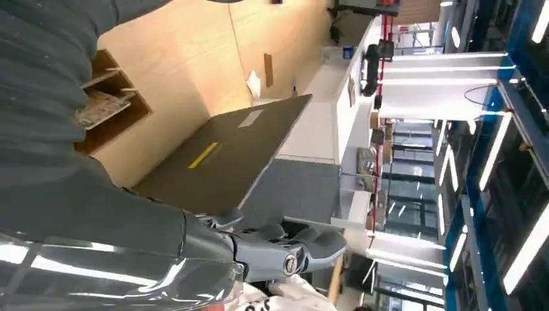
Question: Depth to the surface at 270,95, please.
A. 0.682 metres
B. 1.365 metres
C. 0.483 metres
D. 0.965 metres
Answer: D

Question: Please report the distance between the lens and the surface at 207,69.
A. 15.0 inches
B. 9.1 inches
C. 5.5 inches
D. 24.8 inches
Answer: D

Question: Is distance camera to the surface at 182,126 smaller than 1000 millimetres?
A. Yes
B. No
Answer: A

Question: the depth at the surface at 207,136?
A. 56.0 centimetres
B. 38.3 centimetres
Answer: A

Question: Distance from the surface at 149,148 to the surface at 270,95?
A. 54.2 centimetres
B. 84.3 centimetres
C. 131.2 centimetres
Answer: A

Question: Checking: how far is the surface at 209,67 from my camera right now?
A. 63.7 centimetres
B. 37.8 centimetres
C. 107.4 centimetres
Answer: A

